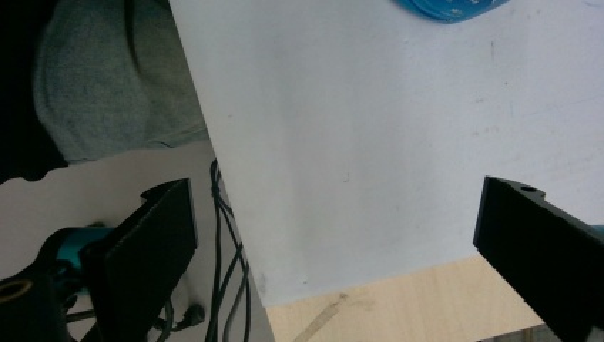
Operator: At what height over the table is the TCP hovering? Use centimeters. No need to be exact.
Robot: roughly 14 centimetres
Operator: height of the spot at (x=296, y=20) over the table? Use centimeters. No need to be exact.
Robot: roughly 0 centimetres
